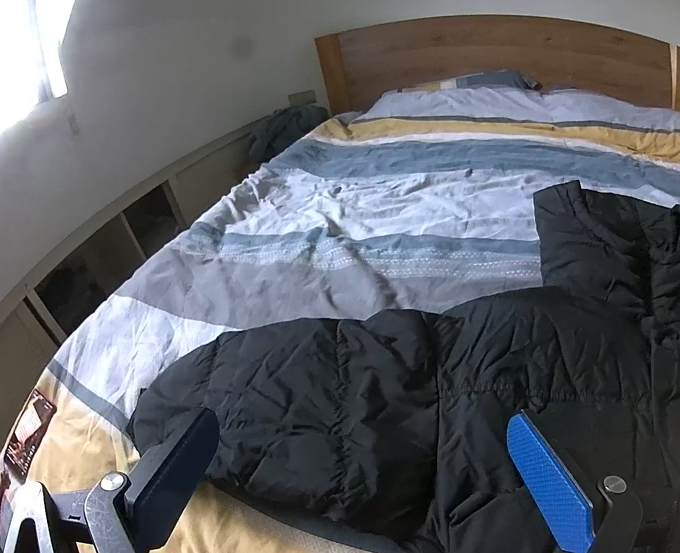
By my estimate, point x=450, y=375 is 27.8 cm from the camera.
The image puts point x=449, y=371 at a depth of 28.1 cm.
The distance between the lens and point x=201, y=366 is 33.3 cm.
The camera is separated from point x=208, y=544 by 21.7 cm.
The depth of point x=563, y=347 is 25.8 cm.
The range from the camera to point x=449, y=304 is 40.9 cm.
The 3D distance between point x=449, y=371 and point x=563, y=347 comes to 11.2 cm.
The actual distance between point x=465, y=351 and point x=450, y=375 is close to 2.9 cm.
